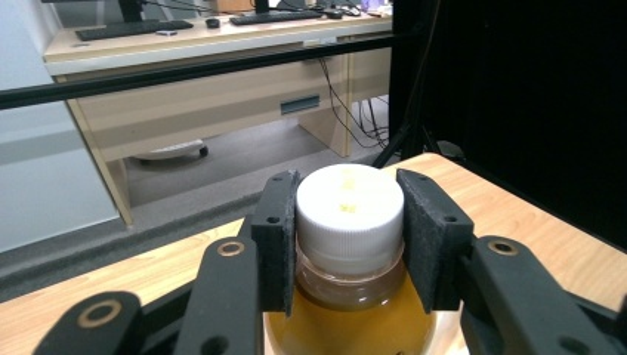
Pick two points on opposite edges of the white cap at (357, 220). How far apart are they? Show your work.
Physical size ≈ 2.7 cm
Opposite edges: (297, 220), (401, 220)
Apparent size = 401 - 297 = 104 px
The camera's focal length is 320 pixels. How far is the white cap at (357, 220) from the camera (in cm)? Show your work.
Distance = focal length · physical size / apparent size = 320 · 2.7 / 104 = 8.3 cm
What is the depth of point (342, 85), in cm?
163.9
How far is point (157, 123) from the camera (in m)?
1.292
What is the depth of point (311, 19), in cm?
150.6
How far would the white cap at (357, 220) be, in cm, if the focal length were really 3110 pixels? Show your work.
Distance = focal length · physical size / apparent size = 3110 · 2.7 / 104 = 80.7 cm
